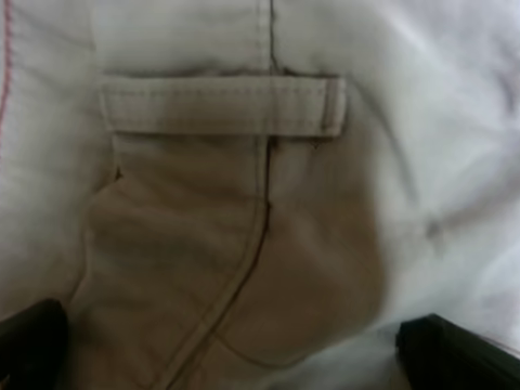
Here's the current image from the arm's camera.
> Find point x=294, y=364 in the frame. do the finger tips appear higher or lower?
higher
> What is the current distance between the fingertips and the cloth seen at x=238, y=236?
2.5 centimetres
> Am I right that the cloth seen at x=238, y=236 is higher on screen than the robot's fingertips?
yes
